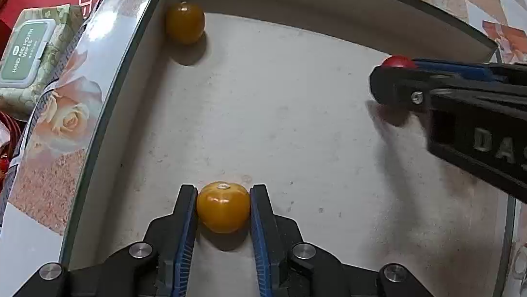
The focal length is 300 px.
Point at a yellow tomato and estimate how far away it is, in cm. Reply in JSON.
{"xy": [222, 204], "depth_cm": 11.1}
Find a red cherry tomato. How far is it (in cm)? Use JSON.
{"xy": [397, 60], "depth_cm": 13.3}
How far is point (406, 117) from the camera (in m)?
0.145
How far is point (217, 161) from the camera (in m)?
0.137
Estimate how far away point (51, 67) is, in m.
0.308
